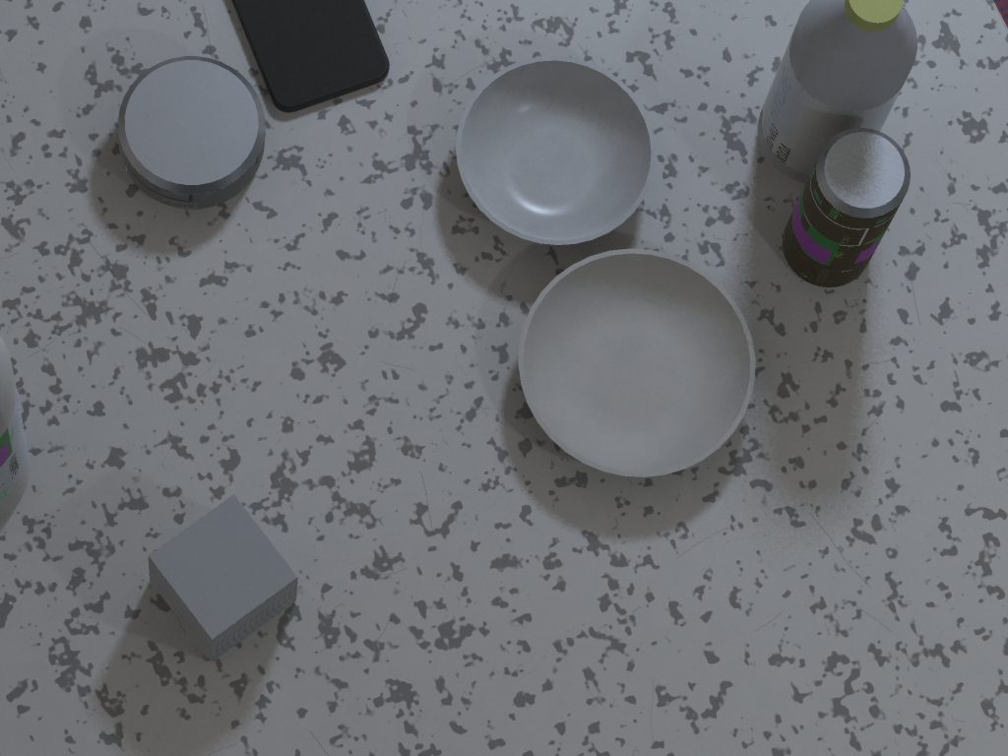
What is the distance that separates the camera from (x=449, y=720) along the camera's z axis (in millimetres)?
2049

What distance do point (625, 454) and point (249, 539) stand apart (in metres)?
0.229

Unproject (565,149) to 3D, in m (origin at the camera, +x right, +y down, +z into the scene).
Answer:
(0.036, -0.135, 2.147)

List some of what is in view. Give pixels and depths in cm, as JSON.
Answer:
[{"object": "can", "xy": [191, 132], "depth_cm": 209.9}, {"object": "bowl", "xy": [555, 150], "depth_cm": 214.6}]

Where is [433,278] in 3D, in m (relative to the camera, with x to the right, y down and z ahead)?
(-0.041, -0.058, 2.122)

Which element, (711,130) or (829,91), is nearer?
(829,91)

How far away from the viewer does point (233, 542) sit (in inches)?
79.04

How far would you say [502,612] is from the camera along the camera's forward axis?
2.069 m

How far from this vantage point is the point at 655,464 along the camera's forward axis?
81.90 inches

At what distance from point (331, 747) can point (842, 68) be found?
0.473 meters

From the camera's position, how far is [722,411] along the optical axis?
2.096 metres

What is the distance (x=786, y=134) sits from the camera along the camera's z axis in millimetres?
2109

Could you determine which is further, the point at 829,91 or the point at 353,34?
the point at 353,34

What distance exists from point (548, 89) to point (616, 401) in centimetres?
19.2

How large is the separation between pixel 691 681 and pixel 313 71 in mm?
423

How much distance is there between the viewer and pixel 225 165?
209.5cm

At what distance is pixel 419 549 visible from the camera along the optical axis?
2.075 metres
